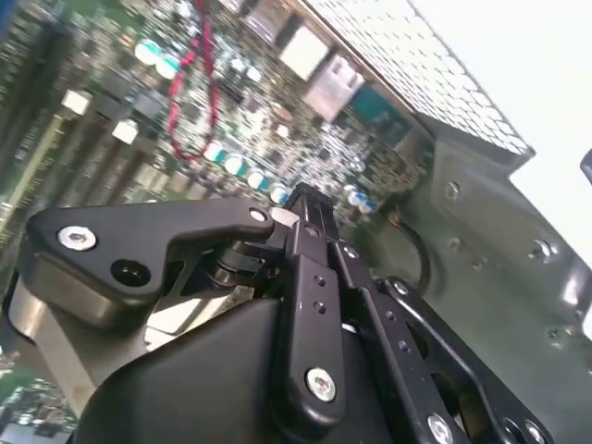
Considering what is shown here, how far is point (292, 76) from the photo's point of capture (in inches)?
6.84

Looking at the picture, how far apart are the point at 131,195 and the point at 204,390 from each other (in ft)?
0.489

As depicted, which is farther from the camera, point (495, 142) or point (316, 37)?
point (316, 37)

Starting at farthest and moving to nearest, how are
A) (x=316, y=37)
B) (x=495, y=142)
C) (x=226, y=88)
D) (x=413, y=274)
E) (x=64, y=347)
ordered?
(x=413, y=274) → (x=226, y=88) → (x=316, y=37) → (x=495, y=142) → (x=64, y=347)

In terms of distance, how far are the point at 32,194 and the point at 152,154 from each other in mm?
59

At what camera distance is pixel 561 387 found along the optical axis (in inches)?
4.66

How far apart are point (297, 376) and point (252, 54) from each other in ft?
0.478

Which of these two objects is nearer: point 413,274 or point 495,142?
point 495,142

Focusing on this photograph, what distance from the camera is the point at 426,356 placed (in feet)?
0.336

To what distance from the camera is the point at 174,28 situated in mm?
154

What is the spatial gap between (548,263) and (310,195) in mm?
87

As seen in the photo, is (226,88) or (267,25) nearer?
(267,25)

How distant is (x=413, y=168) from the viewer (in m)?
0.214

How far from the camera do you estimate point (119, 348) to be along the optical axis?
2.59 inches

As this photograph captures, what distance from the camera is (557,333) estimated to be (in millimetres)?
124

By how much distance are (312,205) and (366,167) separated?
0.234 ft

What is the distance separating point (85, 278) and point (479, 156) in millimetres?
124

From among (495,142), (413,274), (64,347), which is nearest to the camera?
(64,347)

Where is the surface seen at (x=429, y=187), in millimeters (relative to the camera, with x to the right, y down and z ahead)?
(77, -20, 210)

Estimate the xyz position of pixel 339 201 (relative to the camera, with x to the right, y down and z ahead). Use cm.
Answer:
(2.5, -1.2, 21.3)

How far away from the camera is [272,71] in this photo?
0.171 metres

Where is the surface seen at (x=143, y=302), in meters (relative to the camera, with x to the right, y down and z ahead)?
(-0.028, 0.015, 0.066)

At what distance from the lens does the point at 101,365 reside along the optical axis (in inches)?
2.43
